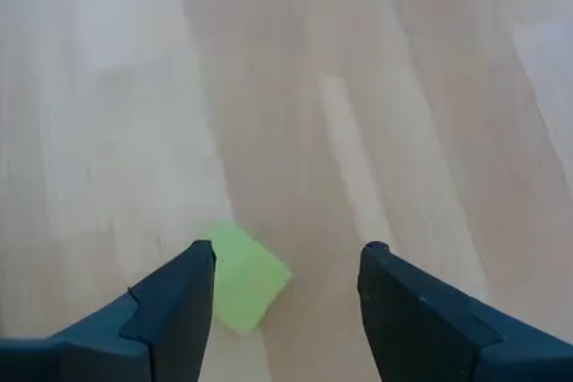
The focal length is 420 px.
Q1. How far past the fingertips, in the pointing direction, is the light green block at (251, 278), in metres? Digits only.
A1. 0.042

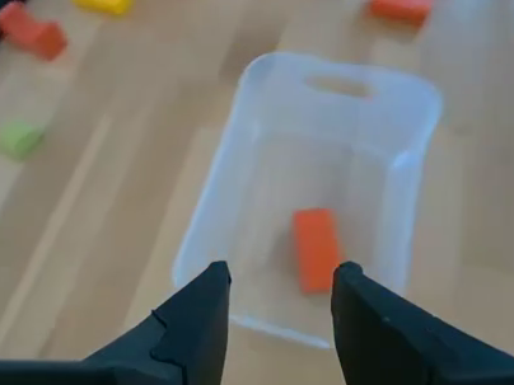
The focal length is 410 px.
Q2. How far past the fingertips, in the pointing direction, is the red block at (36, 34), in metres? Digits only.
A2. 0.346

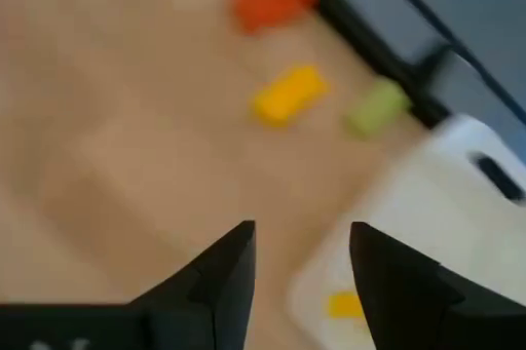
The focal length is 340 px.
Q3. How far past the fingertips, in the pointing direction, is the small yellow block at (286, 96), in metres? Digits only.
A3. 0.195

